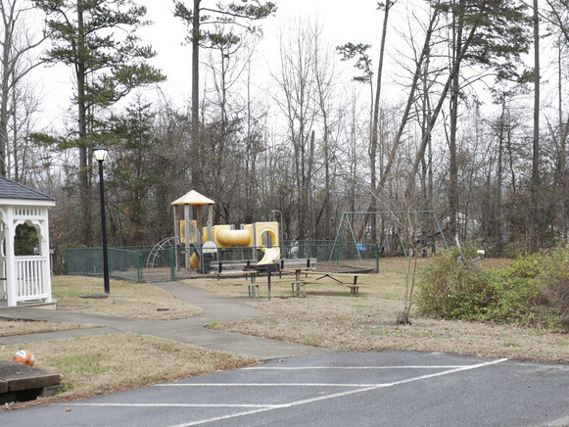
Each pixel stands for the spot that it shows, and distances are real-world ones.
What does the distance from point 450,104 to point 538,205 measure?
26.5 feet

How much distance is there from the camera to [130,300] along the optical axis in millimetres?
15899

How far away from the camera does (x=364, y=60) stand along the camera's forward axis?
3822 cm

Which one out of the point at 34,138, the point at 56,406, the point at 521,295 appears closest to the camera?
the point at 56,406

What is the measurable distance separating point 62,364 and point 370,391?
4173 millimetres

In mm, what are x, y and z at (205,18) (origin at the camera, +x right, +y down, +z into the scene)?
(-4217, -10392, 32116)

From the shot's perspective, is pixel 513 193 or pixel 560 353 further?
pixel 513 193

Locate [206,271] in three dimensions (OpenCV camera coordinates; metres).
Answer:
(-3.05, 2.27, 23.48)

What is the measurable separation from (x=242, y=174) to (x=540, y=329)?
25.0m

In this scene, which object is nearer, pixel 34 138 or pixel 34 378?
pixel 34 378

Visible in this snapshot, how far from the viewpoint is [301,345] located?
9.60 metres

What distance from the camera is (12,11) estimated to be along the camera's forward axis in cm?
3034

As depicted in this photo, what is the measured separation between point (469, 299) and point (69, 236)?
30.5m

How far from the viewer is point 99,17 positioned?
3051 cm

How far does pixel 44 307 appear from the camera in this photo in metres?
14.5

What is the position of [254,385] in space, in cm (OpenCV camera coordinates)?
(-36, 202, 709)

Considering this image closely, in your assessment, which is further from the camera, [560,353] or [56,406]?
[560,353]

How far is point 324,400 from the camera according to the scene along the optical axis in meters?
6.34

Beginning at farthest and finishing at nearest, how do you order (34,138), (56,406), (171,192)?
(171,192) > (34,138) > (56,406)

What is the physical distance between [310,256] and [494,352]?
19.9 metres

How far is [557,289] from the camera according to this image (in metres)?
10.6

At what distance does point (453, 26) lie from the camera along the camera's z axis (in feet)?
113

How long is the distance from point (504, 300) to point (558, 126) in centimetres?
3114
